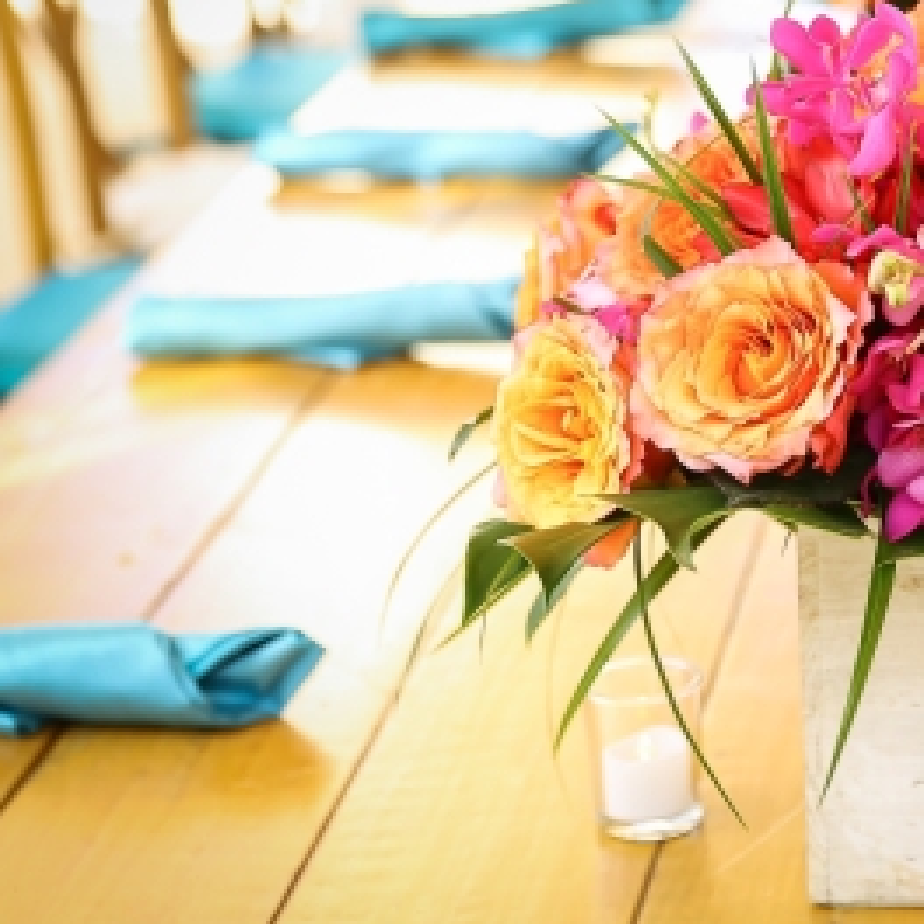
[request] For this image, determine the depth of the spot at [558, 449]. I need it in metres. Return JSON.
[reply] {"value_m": 1.323}
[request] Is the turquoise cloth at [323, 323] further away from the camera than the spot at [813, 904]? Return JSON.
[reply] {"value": true}
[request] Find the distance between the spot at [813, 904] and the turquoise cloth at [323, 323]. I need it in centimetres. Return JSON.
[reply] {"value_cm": 66.7}
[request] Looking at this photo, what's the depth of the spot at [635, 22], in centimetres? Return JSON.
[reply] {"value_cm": 270.8}
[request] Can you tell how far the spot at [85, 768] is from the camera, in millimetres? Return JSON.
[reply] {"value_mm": 1584}
